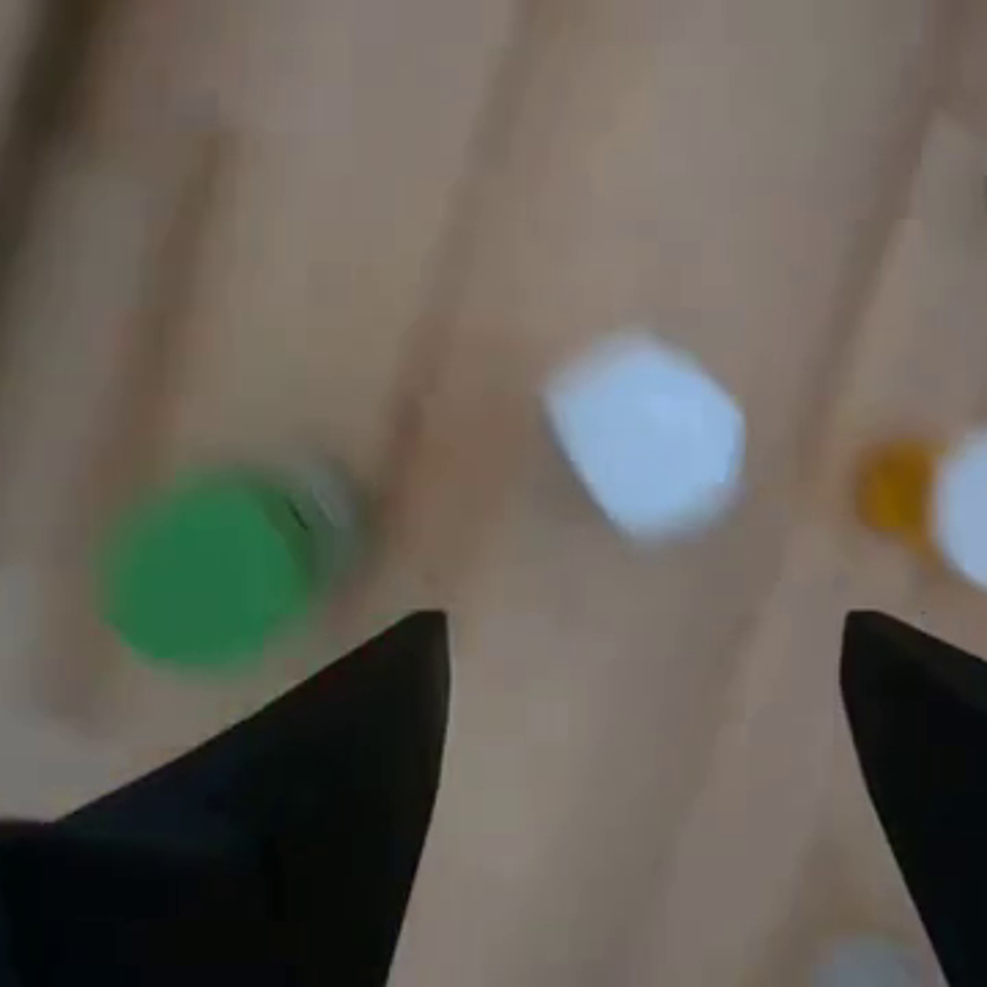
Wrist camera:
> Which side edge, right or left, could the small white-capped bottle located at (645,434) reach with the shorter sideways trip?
right
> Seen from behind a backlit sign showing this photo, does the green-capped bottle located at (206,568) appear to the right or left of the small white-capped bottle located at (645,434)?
right
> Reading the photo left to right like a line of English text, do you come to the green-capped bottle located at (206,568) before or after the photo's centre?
before
